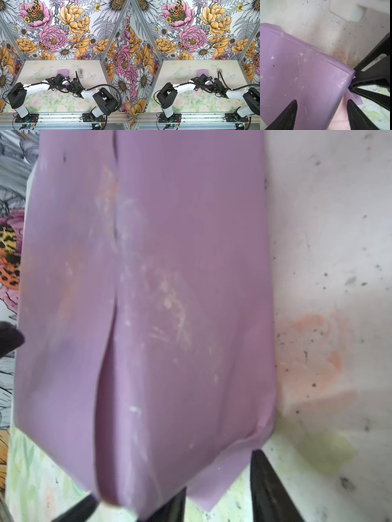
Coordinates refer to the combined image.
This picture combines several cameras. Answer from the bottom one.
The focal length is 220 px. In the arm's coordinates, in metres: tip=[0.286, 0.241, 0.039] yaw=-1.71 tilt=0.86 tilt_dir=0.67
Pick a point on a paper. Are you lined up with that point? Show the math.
Paper: pixel (149, 300)
Where the gripper would land, going straight down: (253, 442)
Offset right in the image ≈ 0.010 m, ignoring height (the point only appears left of the landing spot because of the viewpoint)
Offset up in the image ≈ 0.058 m
Image right, in the arm's axes = (cos(yaw), sin(yaw)) = (cos(-1.71), sin(-1.71)) = (-0.139, -0.990)
Image up, in the arm's axes = (-sin(yaw), cos(yaw)) = (0.990, -0.139)
Move = offset right * image right + offset up * image up = 0.010 * (-0.139, -0.990) + 0.058 * (0.990, -0.139) = (0.056, -0.018) m
Goal = tip + move = (0.286, 0.241) + (0.056, -0.018) = (0.342, 0.223) m
Length of the move = sqrt(0.056^2 + (-0.018)^2) = 0.059 m
Lined up (within 0.02 m)? 0.059 >= 0.02, so no
